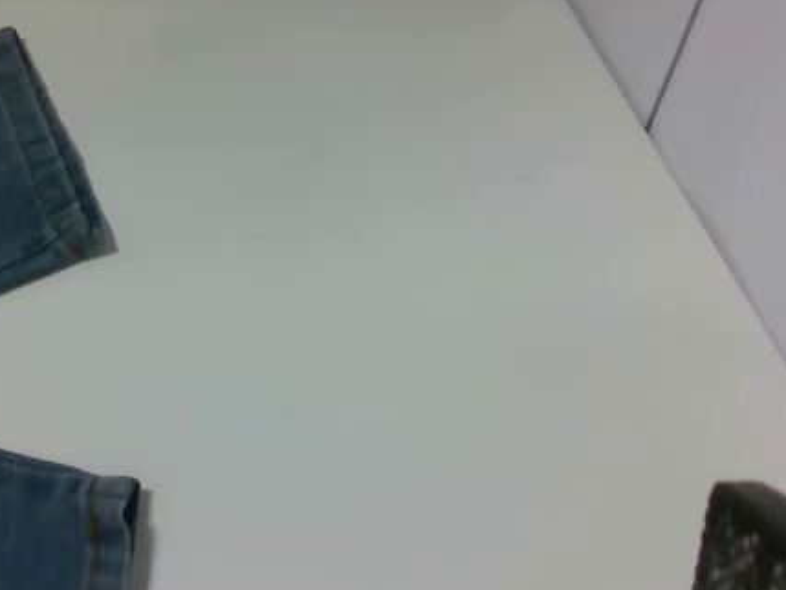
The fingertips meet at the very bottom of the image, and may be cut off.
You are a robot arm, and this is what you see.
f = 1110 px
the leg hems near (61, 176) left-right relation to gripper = left
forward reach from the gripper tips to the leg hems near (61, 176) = 42.2 centimetres
